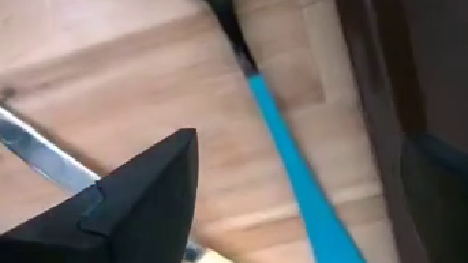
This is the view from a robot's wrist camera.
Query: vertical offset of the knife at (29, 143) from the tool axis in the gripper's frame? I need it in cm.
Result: 2.3 centimetres down
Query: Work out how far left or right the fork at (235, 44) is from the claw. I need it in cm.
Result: 2.0 centimetres left
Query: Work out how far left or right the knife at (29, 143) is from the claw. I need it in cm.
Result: 9.7 centimetres left
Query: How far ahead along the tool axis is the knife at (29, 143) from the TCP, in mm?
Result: 46 millimetres
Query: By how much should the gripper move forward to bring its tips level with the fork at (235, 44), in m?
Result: 0.041 metres
